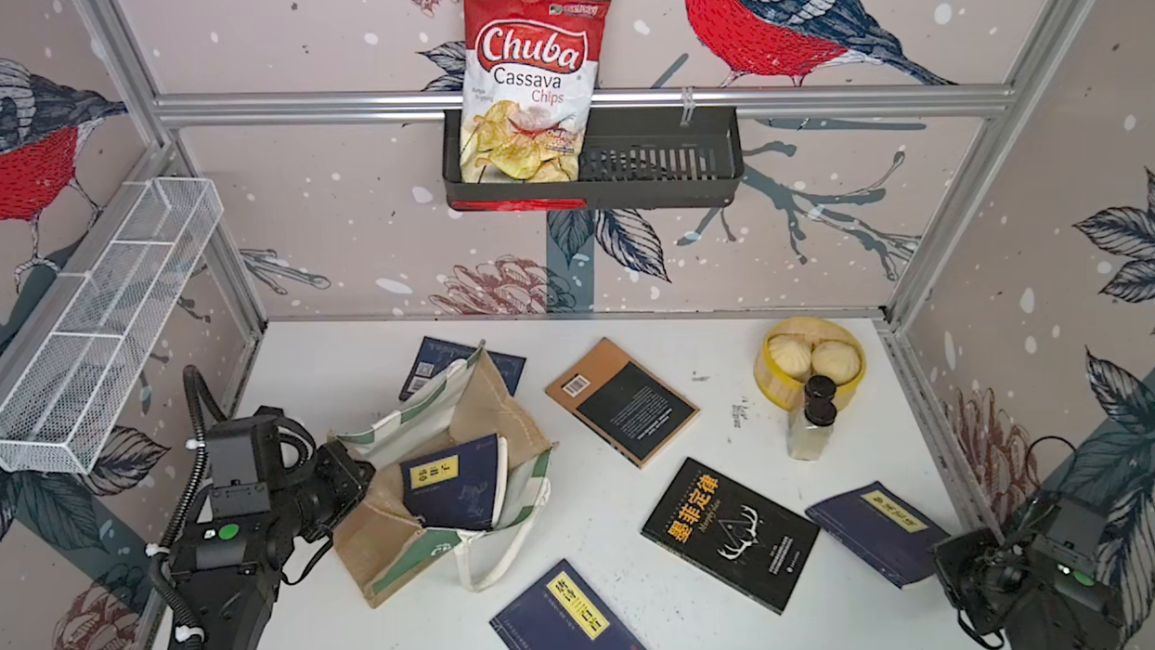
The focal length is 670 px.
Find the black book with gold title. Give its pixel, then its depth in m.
(761, 549), 0.925 m
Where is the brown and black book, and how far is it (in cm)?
(606, 387), 111.5 cm
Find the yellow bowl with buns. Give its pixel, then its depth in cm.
(790, 352), 109.5 cm
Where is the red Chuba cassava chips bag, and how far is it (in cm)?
(530, 54), 83.9 cm
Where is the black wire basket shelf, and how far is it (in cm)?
(661, 157), 95.8 cm
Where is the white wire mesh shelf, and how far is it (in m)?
(110, 294), 0.832 m
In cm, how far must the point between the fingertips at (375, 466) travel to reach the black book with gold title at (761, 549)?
53.0
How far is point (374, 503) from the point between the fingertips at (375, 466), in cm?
6.0
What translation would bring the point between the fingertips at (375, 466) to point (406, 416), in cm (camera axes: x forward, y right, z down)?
0.5, 3.6, -6.0
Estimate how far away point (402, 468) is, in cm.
99.2
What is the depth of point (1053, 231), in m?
0.879
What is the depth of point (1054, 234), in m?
0.881
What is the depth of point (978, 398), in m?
1.057
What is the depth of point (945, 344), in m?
1.137
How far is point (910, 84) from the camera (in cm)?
95.0
